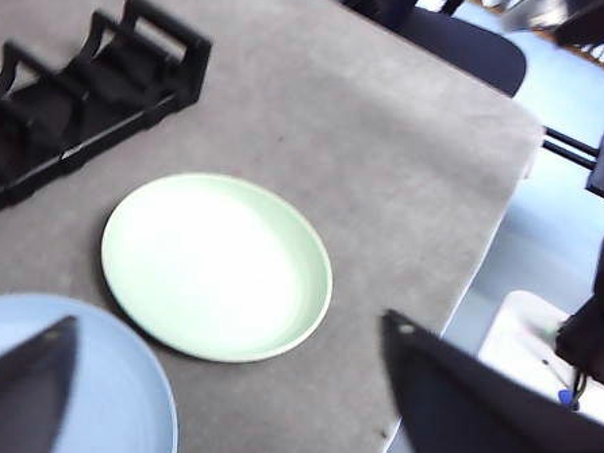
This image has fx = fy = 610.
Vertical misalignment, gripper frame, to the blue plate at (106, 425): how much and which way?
21 cm down.
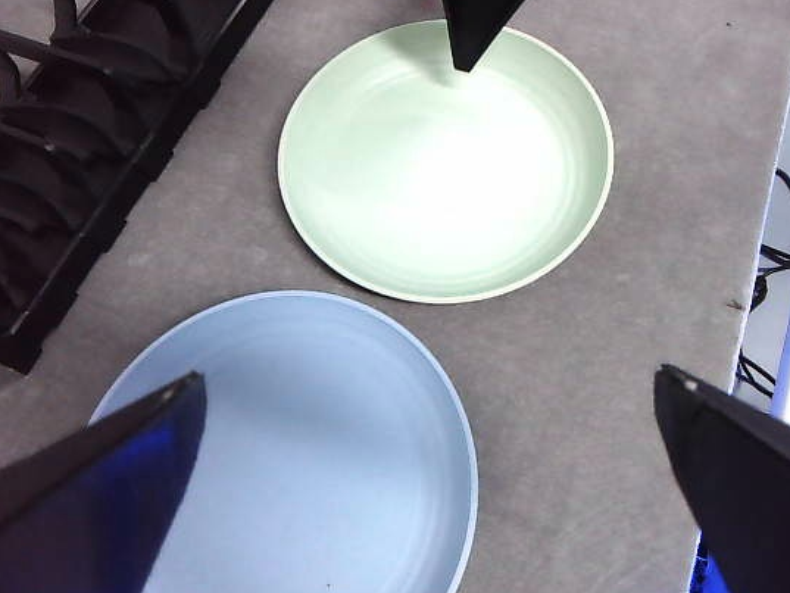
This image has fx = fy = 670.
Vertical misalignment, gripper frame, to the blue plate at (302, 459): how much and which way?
15 cm down.
